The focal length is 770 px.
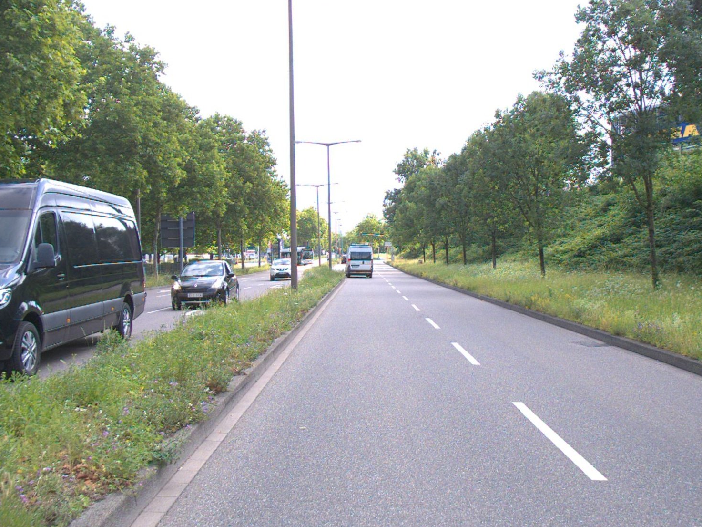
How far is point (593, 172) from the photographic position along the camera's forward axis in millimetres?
22788

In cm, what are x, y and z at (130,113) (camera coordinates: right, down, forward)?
(-1046, -681, 3699)

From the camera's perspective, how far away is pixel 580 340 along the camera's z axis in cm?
1484

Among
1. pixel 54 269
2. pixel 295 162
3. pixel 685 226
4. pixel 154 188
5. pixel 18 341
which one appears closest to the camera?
pixel 18 341

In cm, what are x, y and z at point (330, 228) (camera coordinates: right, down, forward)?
(-161, -263, 6154)

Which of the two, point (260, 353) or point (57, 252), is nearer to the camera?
point (260, 353)

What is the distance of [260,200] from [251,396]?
236ft

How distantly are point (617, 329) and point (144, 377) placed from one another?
393 inches

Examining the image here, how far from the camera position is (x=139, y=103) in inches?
1551

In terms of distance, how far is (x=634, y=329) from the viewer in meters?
13.9

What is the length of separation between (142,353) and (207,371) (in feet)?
4.23

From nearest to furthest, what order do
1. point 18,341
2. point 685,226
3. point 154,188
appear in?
point 18,341 < point 685,226 < point 154,188

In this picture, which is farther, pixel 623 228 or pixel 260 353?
pixel 623 228

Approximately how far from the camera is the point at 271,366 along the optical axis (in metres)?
11.0

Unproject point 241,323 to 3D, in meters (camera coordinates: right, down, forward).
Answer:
(-1.82, 0.95, 12.95)

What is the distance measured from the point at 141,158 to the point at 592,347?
99.8 feet

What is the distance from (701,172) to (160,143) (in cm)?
2522

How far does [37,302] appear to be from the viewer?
10.8 m

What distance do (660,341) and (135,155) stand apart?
107 feet

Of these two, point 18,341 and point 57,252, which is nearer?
point 18,341

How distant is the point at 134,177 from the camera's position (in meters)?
37.6

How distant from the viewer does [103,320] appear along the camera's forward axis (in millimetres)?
12603

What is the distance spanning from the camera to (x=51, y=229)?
1253 centimetres
